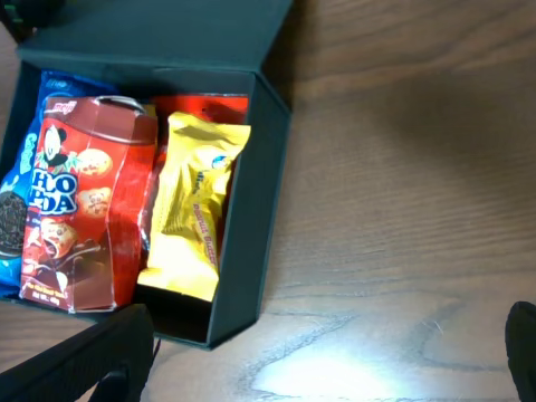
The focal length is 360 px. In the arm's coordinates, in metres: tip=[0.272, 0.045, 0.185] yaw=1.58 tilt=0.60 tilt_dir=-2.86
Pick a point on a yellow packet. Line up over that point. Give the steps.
Yellow packet: at (207, 144)
Spot straight below the gripper: (370, 280)
Offset right in the picture ~ -0.097 m
Offset up in the picture ~ 0.089 m
Picture right, in the arm's axes = (cos(yaw), sin(yaw)) = (cos(1.58), sin(1.58)) = (-0.009, 1.000)
Picture up, in the arm's axes = (-sin(yaw), cos(yaw)) = (-1.000, -0.009)
Move = offset right * picture right + offset up * picture up = -0.097 * (-0.009, 1.000) + 0.089 * (-1.000, -0.009) = (-0.088, -0.098) m
New position = tip + move = (0.272, 0.045) + (-0.088, -0.098) = (0.184, -0.053) m
Length of the move = sqrt((-0.088)**2 + (-0.098)**2) = 0.132 m
Lined up already (within 0.02 m)? 0.132 >= 0.02, so no
